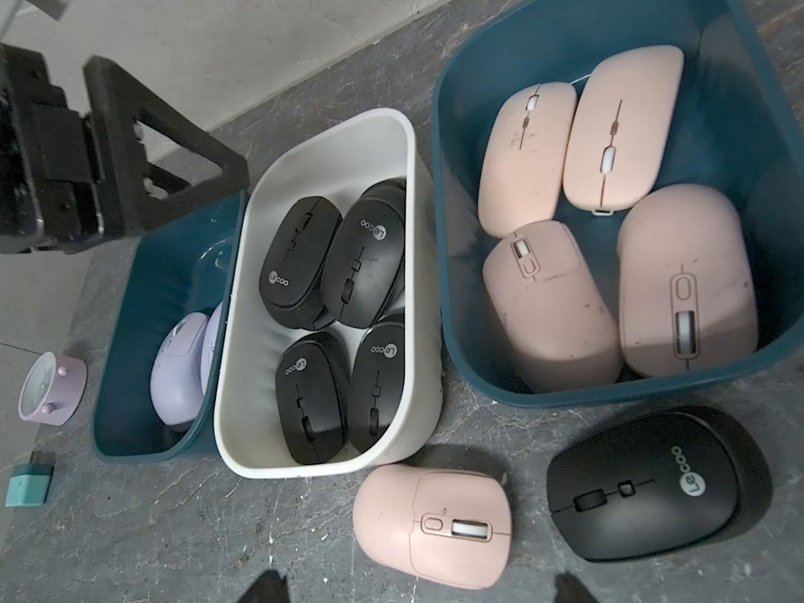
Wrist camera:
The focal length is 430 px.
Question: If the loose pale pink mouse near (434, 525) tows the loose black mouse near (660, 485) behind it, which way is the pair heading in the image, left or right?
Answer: Left

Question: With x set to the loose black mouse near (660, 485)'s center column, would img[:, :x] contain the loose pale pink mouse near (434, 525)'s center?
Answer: Yes

